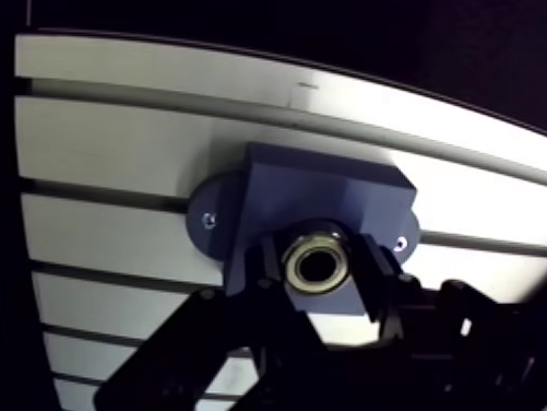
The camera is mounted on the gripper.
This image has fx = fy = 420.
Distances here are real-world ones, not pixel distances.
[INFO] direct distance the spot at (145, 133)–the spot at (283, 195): 6.6 cm
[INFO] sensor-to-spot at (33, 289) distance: 21.1 cm
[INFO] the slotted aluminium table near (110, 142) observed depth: 17.6 cm
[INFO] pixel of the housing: (329, 197)
